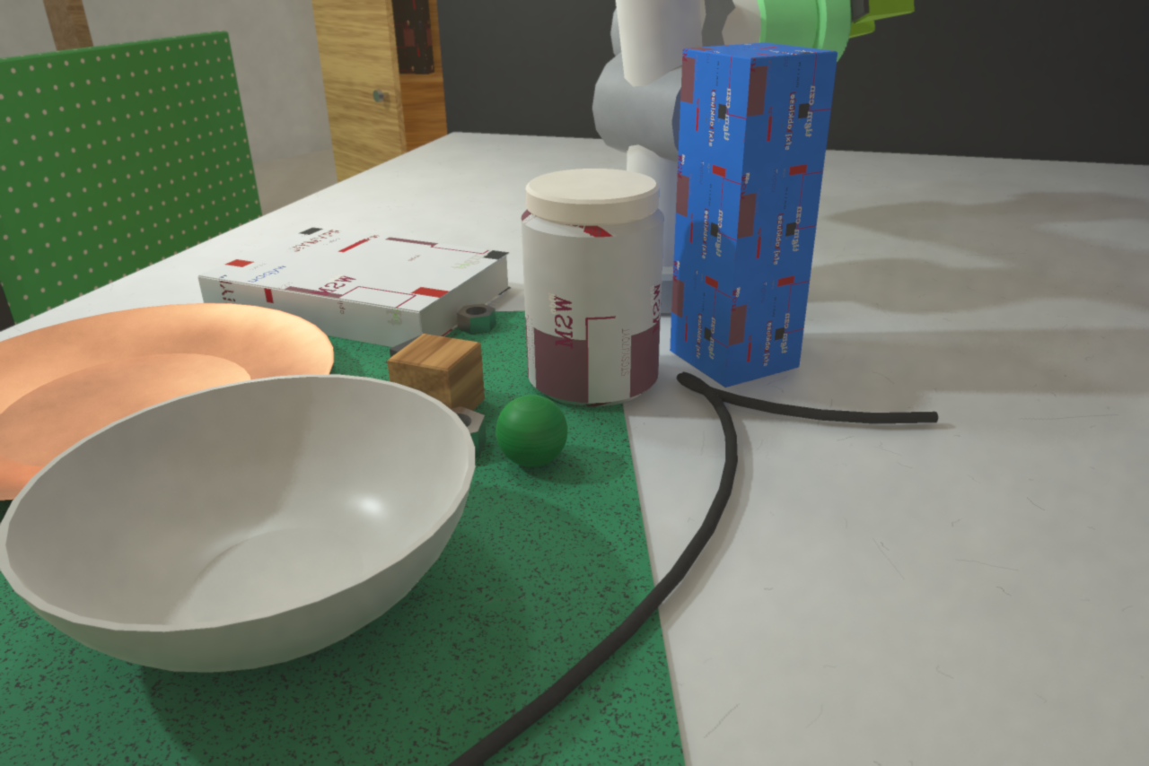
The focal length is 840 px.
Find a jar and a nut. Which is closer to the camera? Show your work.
Jar: at (592, 284), depth ≈ 48.5 cm
Nut: at (477, 318), depth ≈ 62.7 cm
Depths: 48.5 < 62.7
Answer: jar
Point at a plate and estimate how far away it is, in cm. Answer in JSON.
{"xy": [135, 370], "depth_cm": 57.4}
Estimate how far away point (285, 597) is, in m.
0.369
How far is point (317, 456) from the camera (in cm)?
43.5
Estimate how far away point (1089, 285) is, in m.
0.712
